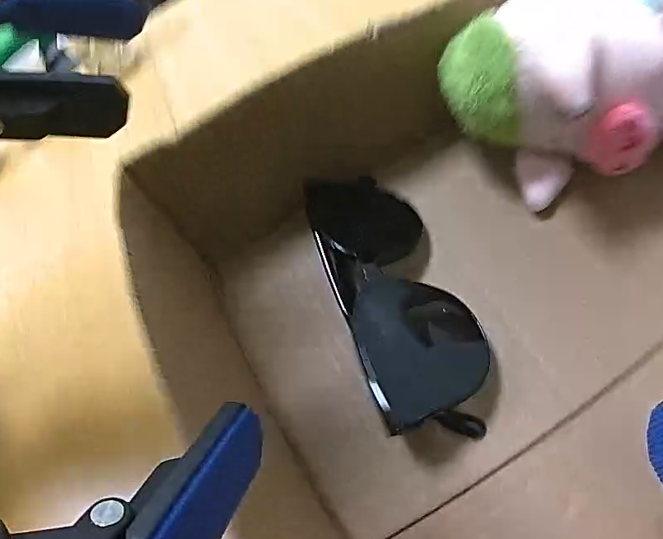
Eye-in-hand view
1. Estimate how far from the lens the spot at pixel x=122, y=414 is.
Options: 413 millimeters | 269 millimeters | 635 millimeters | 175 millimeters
269 millimeters
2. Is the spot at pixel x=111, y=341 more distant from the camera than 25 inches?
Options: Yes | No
No
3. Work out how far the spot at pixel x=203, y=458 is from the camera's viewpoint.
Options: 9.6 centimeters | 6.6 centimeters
9.6 centimeters
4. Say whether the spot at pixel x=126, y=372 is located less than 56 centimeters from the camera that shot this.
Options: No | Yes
Yes
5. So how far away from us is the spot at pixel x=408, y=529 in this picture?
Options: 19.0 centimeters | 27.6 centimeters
19.0 centimeters
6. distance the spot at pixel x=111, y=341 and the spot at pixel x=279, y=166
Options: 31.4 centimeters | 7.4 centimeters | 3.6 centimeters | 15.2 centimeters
15.2 centimeters
